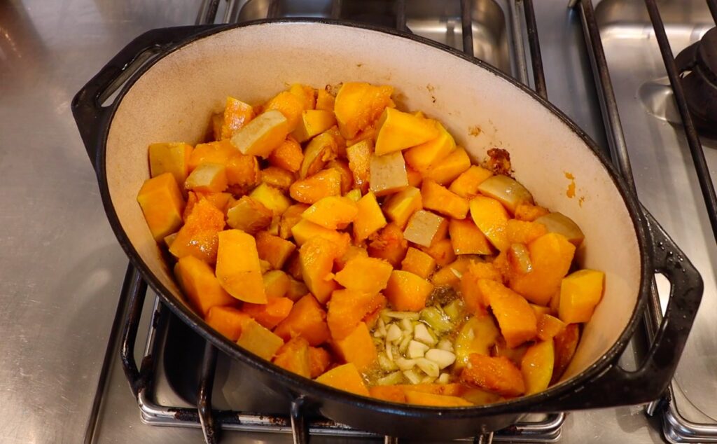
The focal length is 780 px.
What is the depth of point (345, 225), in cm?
51.3
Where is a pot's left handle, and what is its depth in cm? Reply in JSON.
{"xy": [117, 77], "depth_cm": 49.8}
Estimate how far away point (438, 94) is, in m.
0.558
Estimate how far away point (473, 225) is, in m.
0.528
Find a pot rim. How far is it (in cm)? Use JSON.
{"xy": [349, 396], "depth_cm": 38.7}
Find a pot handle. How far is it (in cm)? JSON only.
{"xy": [662, 342], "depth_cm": 39.9}
